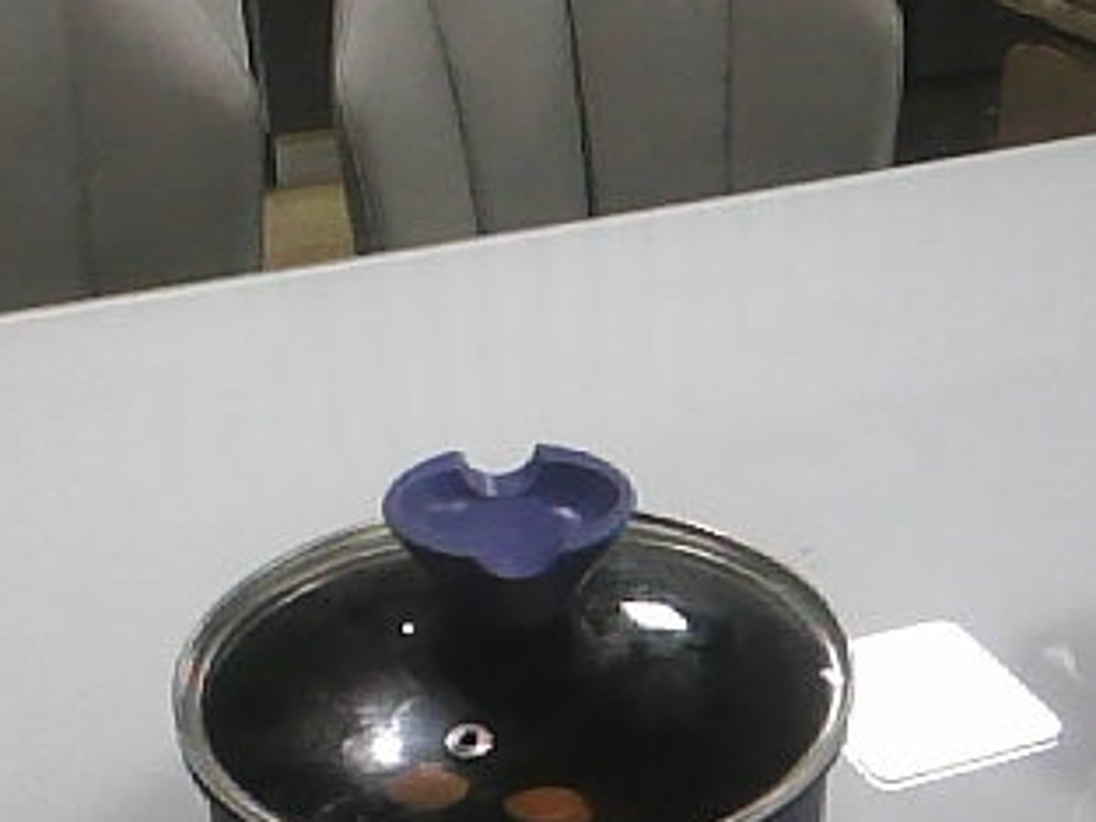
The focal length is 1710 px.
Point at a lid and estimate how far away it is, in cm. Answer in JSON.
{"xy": [477, 673], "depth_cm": 42.2}
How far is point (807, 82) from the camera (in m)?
1.39
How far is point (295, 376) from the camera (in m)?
0.83
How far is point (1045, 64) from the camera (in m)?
1.83
